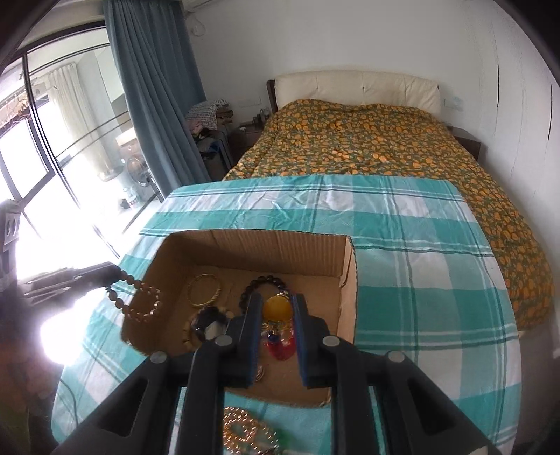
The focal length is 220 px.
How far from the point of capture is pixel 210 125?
1876 millimetres

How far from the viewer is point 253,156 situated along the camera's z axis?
142.1cm

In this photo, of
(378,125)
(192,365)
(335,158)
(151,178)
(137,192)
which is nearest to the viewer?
(192,365)

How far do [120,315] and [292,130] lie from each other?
1736 mm

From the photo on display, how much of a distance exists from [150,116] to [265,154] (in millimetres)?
964

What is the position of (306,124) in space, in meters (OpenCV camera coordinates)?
(0.253, -0.981, 1.590)

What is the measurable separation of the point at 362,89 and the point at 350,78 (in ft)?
0.501

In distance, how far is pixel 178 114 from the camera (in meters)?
1.453

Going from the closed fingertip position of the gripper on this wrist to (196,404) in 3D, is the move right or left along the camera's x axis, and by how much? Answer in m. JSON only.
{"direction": "left", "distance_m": 0.024}

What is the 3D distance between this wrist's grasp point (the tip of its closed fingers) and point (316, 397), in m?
0.174

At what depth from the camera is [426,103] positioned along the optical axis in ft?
4.401

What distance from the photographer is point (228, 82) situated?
184.8 centimetres

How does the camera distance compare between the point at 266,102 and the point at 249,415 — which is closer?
the point at 249,415

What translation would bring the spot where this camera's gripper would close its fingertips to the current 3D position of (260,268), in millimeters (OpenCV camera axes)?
(-26, 7, 221)

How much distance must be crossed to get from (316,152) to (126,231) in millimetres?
1663

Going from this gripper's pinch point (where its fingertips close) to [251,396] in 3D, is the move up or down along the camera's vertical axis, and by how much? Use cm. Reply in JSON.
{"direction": "down", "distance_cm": 10.4}

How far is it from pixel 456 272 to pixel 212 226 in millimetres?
504

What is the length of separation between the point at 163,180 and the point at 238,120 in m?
1.192

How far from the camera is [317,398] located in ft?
0.670

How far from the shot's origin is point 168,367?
0.202ft

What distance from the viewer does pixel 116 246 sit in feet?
4.759

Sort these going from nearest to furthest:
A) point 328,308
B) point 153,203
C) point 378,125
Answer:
point 328,308, point 378,125, point 153,203

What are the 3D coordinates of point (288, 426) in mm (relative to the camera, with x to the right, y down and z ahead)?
(15, 219, 186)

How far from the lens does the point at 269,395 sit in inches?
8.54

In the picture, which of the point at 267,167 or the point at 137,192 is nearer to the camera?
the point at 267,167

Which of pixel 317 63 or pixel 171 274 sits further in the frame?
pixel 317 63

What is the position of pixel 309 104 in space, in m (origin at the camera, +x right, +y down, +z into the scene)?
(0.296, -1.215, 1.602)
